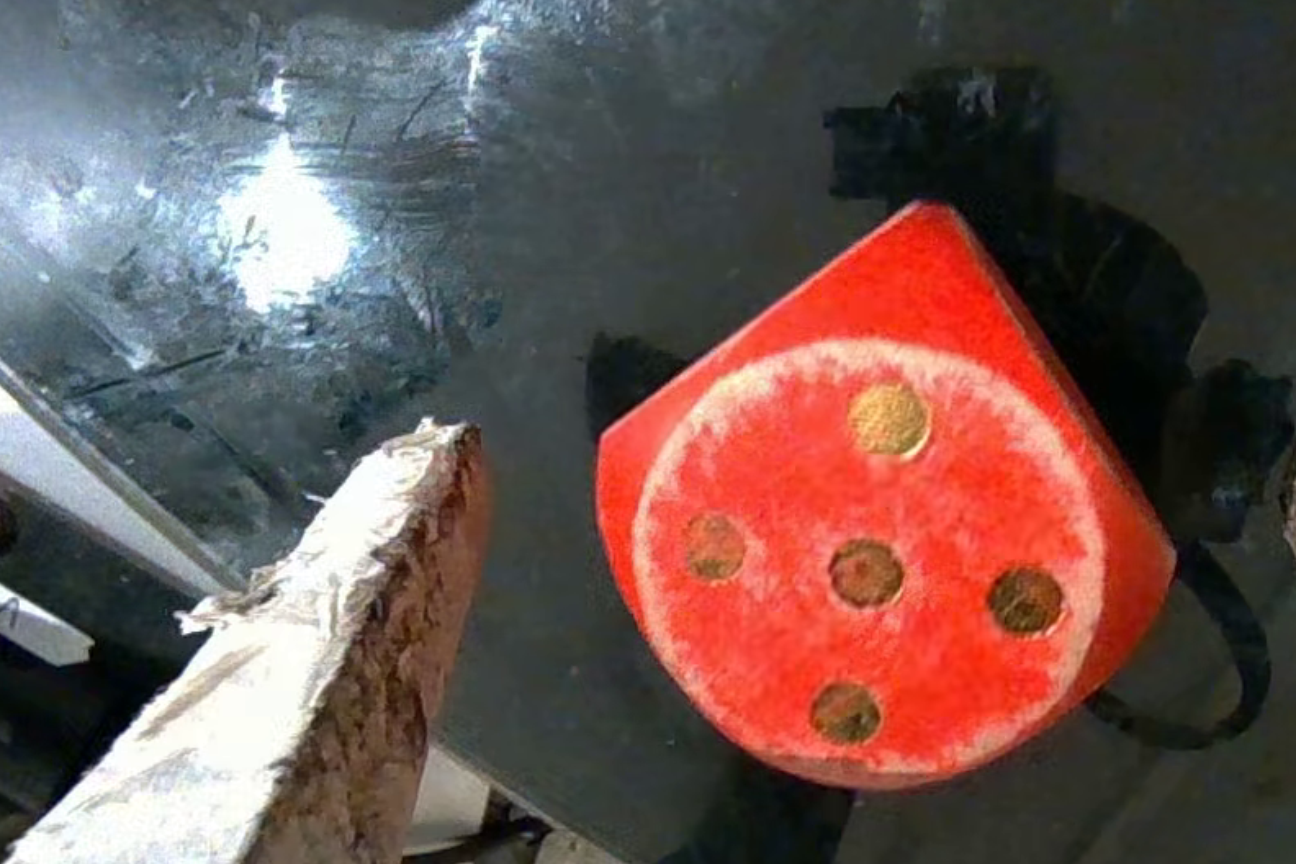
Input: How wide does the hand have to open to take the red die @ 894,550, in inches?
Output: About 1.8 inches, judging by the image.
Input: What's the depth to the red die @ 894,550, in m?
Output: I'd estimate 0.096 metres.
